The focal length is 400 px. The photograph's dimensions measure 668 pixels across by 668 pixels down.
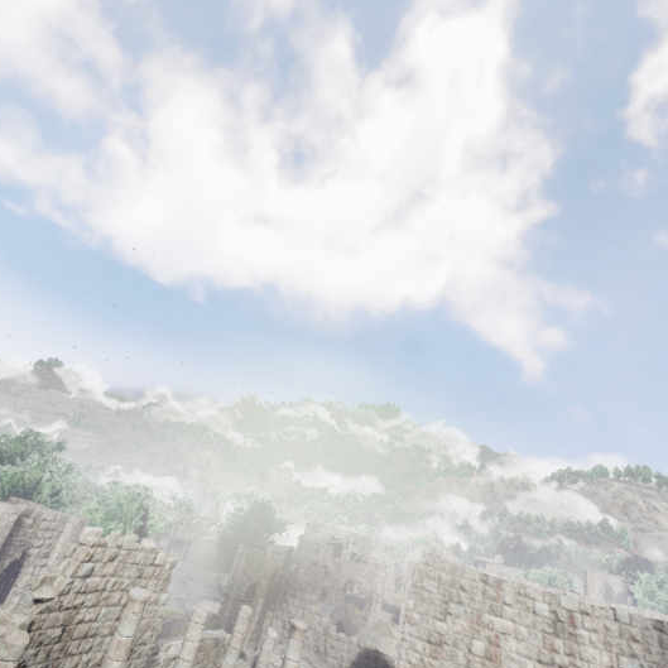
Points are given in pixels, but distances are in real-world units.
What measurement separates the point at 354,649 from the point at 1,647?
19820 mm

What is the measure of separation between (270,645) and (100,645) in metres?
8.63

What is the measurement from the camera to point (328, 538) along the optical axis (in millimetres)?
69712

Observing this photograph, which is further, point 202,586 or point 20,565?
point 202,586

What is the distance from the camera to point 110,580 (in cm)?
1269

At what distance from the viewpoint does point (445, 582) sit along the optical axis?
13938 mm

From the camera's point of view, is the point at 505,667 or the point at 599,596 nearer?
the point at 505,667

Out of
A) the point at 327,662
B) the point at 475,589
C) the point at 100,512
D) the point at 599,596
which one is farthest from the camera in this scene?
the point at 599,596

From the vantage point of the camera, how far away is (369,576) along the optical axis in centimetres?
5825

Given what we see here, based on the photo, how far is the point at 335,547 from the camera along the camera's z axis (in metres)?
71.8

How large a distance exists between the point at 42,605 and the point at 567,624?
15.8 meters

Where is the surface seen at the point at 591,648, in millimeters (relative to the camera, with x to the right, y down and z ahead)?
(7994, 9863, 12591)

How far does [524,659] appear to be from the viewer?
503 inches

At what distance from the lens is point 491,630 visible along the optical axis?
1332cm

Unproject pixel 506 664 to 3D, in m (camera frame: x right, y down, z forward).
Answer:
(5.48, 10.61, 12.80)

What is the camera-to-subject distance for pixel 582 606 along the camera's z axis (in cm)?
1315

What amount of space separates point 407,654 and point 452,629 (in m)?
1.74

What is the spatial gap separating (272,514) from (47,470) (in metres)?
46.9

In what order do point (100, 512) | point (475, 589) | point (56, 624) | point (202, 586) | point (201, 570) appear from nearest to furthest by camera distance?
point (56, 624) → point (475, 589) → point (100, 512) → point (202, 586) → point (201, 570)

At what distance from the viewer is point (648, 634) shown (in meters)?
12.4

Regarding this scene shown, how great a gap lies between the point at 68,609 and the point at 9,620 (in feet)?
5.35

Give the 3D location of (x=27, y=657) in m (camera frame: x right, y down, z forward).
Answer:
(-8.13, 8.59, 10.27)

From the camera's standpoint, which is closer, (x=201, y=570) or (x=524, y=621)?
(x=524, y=621)
